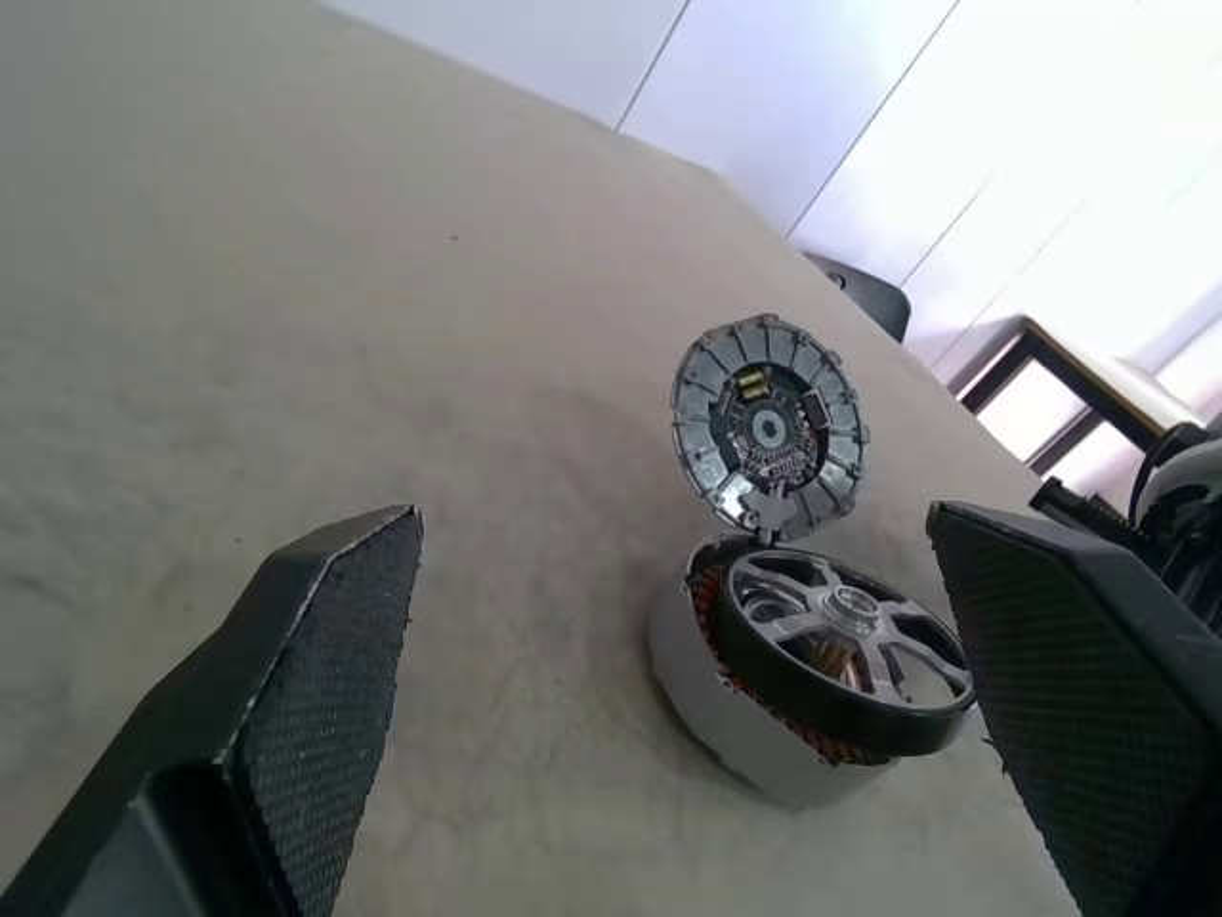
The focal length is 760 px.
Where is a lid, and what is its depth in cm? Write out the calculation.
Position in the image: (770, 430)
Edge pixels: (733, 323), (803, 533)
Span in pixels = sqrt((803 - 733)^2 + (533 - 323)^2) = 221 px
Real span ≈ 8.0 cm
Distance from the camera = focal length * real span / span in pixels = 760 * 8.0 / 221 = 27.5 cm
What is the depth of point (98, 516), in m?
0.175
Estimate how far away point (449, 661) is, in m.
0.197
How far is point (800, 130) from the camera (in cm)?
89.5
